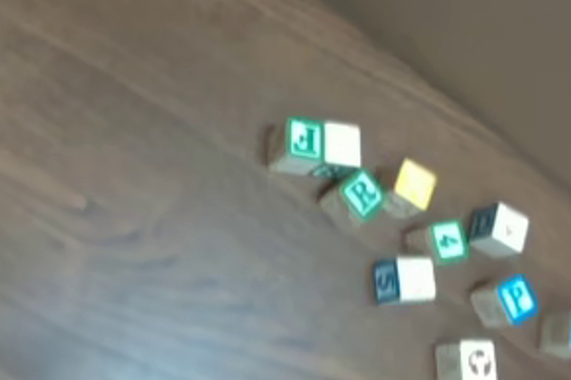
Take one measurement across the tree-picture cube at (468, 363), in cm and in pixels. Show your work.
Real size ≈ 4.1 cm
Opposite edges: (436, 363), (495, 363)
Size in the image = 495 - 436 = 59 px
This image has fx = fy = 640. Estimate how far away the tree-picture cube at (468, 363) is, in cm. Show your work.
Distance from the camera = focal length * real size / size in the image = 640 * 4.1 / 59 = 44.5 cm
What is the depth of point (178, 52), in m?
0.470
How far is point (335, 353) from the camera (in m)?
0.464
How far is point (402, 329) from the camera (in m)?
0.487
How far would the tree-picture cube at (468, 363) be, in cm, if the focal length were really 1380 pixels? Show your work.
Distance from the camera = focal length * real size / size in the image = 1380 * 4.1 / 59 = 95.9 cm
